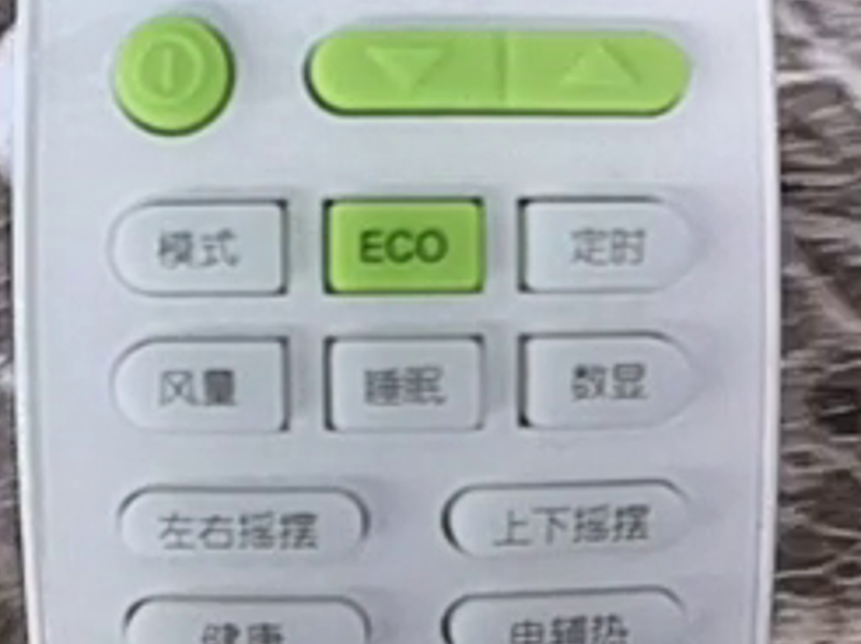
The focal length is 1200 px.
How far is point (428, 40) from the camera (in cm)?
8.3
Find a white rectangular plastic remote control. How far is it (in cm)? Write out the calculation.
Pixel: (397, 271)
Edges: (19, 255), (775, 255)
Span in pixels = 775 - 19 = 756 px
Physical span: about 5.4 cm
Depth = focal length * physical span / span in pixels = 1200 * 5.4 / 756 = 8.6 cm
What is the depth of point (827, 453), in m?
0.182
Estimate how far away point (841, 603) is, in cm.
17.7
